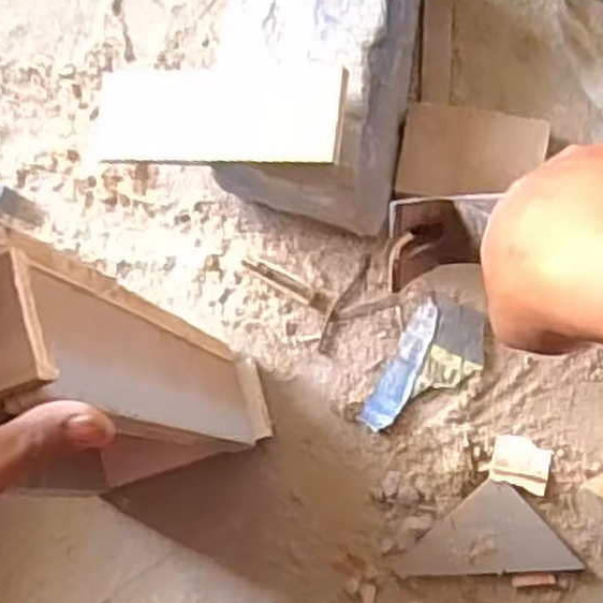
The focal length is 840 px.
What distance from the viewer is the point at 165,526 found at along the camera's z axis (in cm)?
60.4

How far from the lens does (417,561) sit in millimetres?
555

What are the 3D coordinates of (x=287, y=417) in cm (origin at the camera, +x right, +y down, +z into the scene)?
(-1.0, 8.5, 59.8)

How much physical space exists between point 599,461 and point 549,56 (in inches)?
10.96

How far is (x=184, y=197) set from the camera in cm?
64.3

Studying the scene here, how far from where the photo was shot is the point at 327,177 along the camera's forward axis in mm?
544

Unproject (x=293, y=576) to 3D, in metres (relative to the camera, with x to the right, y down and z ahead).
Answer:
(-0.006, 0.196, 0.575)

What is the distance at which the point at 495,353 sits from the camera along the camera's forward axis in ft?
1.869

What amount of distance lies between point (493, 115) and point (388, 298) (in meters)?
0.140

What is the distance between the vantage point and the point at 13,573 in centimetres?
61.9

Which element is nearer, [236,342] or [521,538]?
[521,538]

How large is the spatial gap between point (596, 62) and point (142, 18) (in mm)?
331

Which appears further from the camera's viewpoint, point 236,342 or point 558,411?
point 236,342

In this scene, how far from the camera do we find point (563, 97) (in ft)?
1.940

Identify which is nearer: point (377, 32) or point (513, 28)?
point (377, 32)

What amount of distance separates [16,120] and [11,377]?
40.6 cm

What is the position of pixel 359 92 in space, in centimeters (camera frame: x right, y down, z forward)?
(3.8, -12.5, 54.5)

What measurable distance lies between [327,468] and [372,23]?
0.954 ft

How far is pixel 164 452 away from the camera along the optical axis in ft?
1.990

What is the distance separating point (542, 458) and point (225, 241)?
0.274 meters

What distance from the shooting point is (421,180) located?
0.585 m
